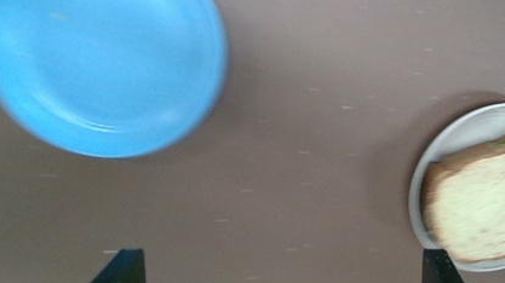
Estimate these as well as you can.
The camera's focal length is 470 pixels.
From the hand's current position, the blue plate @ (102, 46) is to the left.
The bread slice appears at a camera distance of 50.2 centimetres.
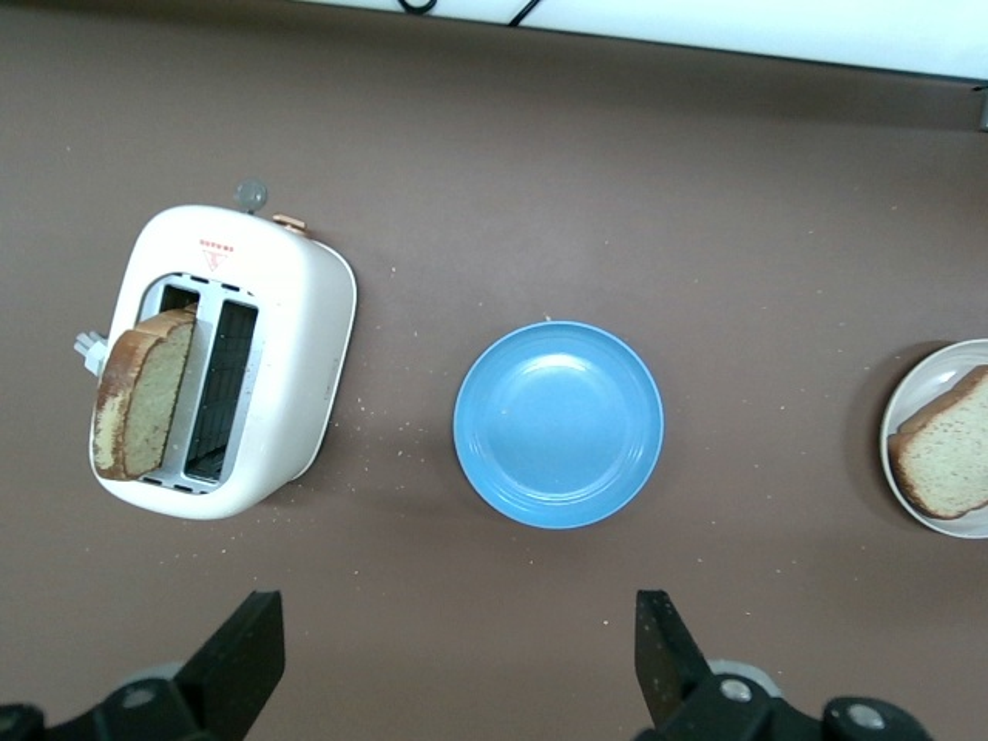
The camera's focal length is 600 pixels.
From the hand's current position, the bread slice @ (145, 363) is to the left.
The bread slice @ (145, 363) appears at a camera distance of 35.8 centimetres.
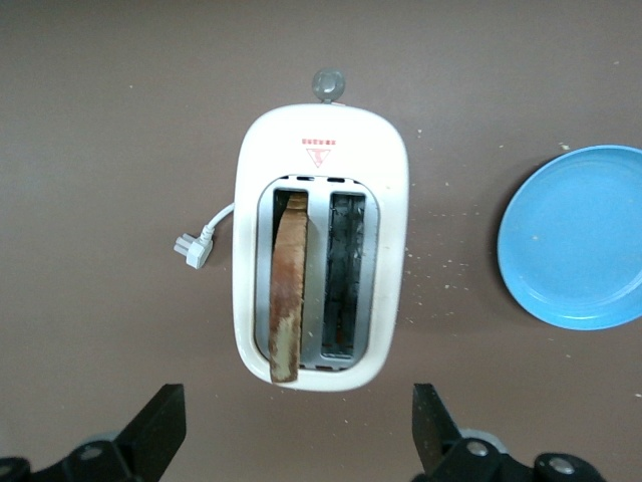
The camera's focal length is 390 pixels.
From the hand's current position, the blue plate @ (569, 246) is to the right.
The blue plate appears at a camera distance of 42.3 centimetres.
